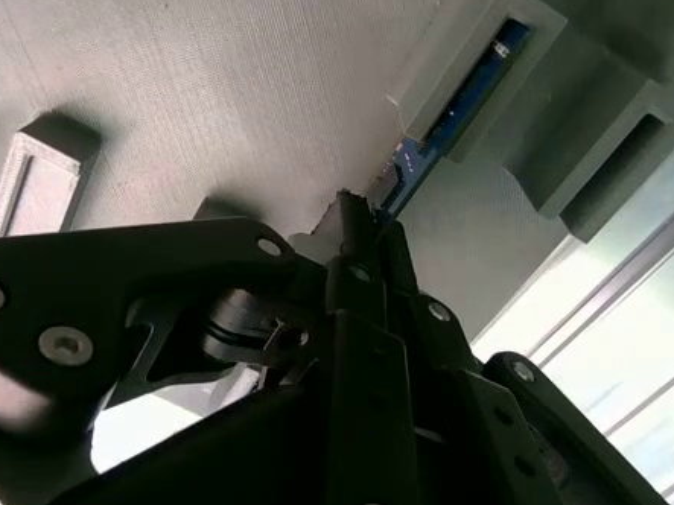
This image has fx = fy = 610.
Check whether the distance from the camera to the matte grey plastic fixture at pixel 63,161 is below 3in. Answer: no
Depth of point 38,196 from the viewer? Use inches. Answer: approx. 6.1in
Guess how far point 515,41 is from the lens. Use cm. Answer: approx. 12.2cm
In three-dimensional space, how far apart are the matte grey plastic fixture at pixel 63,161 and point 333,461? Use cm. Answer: approx. 11.5cm
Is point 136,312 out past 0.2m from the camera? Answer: no
